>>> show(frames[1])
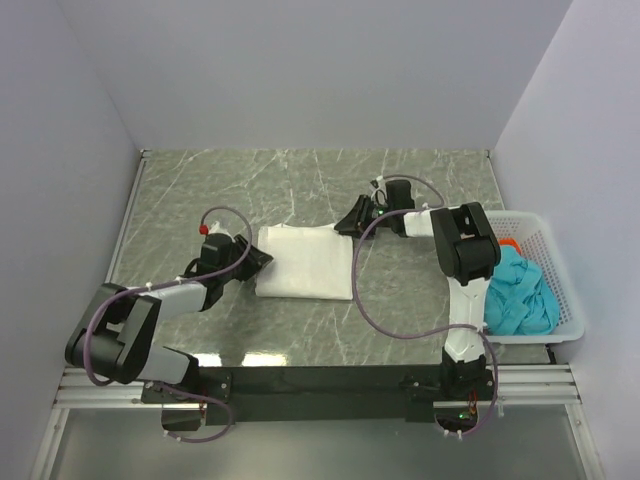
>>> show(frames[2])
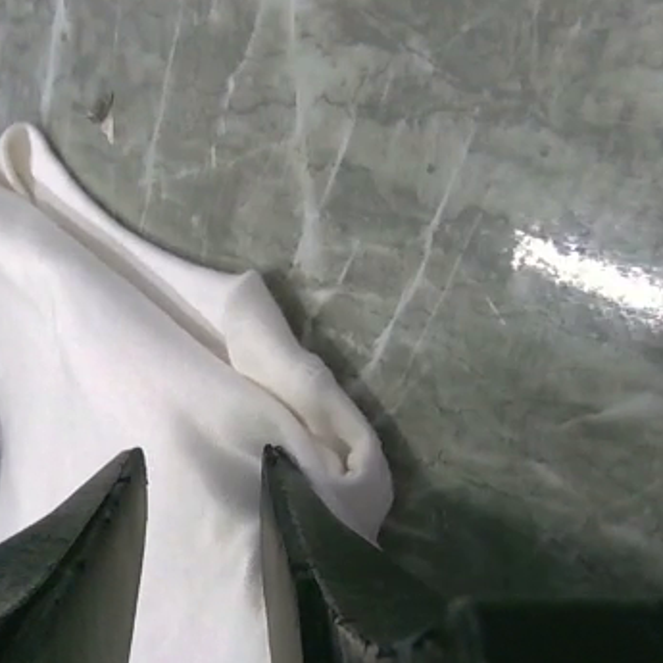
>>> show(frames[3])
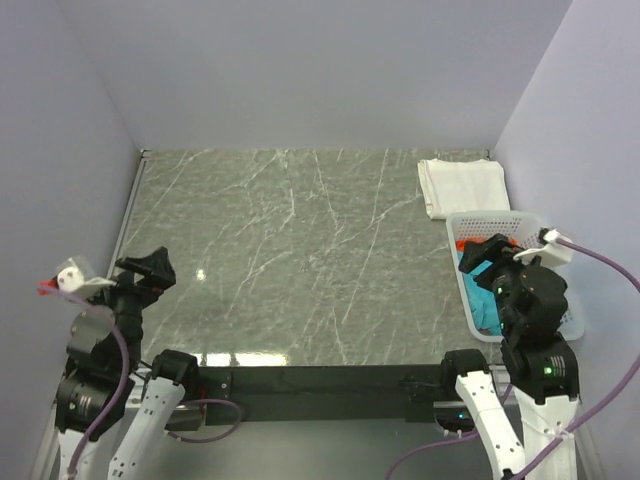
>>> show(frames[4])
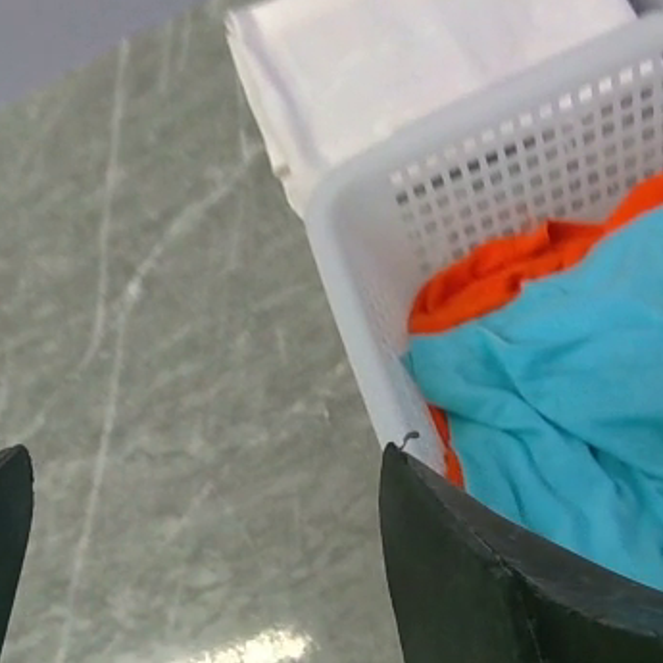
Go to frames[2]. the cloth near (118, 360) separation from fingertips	5.1cm
